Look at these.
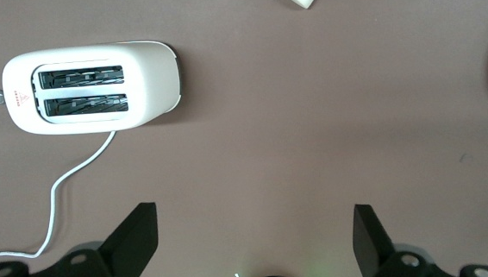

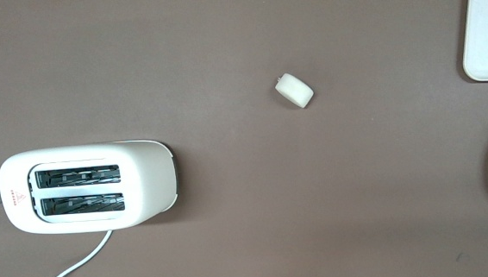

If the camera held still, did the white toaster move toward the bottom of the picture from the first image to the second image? yes
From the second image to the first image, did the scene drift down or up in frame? up
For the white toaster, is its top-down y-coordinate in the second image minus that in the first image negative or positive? positive
